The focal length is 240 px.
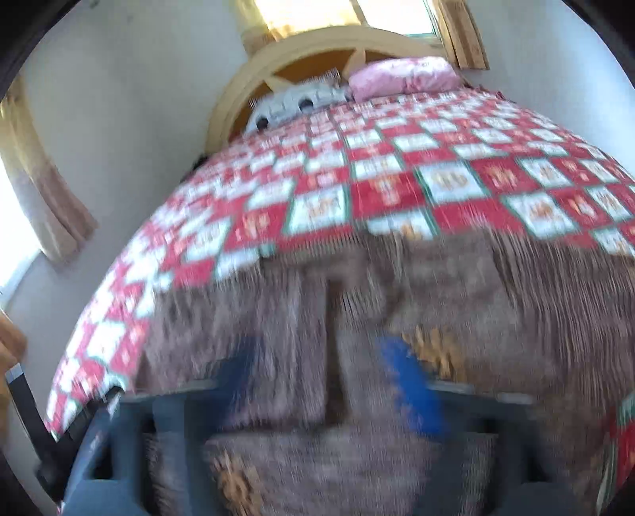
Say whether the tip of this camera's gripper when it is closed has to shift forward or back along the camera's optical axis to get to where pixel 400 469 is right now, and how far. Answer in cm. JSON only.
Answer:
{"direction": "back", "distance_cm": 3.5}

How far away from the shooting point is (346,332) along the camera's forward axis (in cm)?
17.3

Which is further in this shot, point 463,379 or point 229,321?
point 229,321

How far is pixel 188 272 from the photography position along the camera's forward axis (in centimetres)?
32.3

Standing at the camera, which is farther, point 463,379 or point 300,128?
point 300,128

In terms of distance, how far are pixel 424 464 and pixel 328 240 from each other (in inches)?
8.79

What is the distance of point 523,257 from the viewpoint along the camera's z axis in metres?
0.140

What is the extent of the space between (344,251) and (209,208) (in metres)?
0.381

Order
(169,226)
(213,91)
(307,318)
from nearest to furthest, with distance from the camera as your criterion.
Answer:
(307,318)
(169,226)
(213,91)

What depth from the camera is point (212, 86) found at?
1210 millimetres

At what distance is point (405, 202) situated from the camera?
0.266m

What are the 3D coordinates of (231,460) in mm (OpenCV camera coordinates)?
(-63, 133, 127)

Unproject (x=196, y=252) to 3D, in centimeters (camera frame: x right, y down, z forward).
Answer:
(-19.5, -3.3, 35.0)

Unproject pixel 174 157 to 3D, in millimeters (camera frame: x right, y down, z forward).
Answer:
(-1196, -951, 1573)

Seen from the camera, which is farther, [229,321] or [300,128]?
[300,128]

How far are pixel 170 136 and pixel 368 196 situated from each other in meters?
1.966

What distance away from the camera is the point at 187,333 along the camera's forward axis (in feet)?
0.717

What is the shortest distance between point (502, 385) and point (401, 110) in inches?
31.56

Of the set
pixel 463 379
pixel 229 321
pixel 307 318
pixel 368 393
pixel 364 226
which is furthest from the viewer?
pixel 364 226

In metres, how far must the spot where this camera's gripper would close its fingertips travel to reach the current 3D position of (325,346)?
0.040

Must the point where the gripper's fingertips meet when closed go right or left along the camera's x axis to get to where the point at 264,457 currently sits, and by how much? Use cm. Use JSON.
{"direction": "left", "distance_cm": 3.8}

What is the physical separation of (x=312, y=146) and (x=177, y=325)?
20.48 inches

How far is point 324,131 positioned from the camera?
0.659 m

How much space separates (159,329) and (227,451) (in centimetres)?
17.0

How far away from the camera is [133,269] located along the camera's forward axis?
0.447m

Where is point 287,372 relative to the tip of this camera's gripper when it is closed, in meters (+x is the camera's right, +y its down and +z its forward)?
(-0.024, 0.034, 0.034)

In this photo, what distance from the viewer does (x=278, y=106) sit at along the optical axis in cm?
109.2
